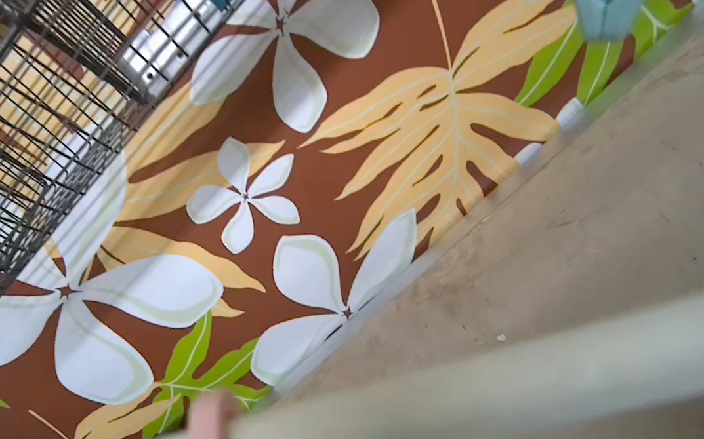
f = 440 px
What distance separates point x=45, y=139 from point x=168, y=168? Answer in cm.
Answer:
9 cm
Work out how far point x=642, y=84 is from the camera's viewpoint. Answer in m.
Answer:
0.42 m
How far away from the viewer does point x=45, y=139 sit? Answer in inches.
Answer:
11 in
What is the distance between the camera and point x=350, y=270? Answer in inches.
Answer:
18 in
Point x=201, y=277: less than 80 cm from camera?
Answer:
yes
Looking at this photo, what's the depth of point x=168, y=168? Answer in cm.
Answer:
34 cm
